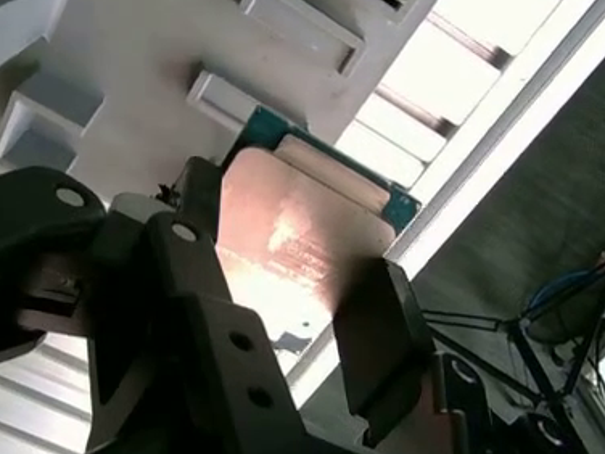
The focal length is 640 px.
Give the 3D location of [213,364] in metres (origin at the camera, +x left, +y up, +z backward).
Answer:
(0.011, -0.017, -0.078)

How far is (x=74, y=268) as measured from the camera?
0.100 metres

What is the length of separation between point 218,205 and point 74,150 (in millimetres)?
216

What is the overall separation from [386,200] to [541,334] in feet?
4.550

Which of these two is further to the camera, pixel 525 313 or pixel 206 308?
pixel 525 313

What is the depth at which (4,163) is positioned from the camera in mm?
279

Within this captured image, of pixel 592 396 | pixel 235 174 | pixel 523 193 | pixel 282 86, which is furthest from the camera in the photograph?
pixel 523 193

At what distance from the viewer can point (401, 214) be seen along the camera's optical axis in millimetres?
148

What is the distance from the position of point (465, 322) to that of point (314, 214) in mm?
1231

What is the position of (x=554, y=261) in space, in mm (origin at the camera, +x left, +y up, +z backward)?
(-523, -75, -1381)

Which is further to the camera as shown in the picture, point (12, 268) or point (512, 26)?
point (512, 26)

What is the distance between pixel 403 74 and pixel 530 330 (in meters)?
1.223

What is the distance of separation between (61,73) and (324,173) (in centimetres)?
20.6

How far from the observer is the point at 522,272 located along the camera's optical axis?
4.568 ft

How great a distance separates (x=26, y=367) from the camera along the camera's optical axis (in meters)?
0.388

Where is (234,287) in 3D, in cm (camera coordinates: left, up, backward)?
(1.6, -1.4, -15.1)

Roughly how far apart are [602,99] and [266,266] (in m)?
1.218

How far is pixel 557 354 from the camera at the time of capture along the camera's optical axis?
144.9 centimetres

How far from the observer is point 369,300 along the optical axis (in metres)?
0.148

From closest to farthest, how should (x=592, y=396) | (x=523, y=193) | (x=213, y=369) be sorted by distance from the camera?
(x=213, y=369), (x=592, y=396), (x=523, y=193)

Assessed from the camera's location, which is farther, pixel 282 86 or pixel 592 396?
pixel 592 396

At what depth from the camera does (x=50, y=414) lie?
0.407 metres

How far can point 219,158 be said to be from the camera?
1.061 feet
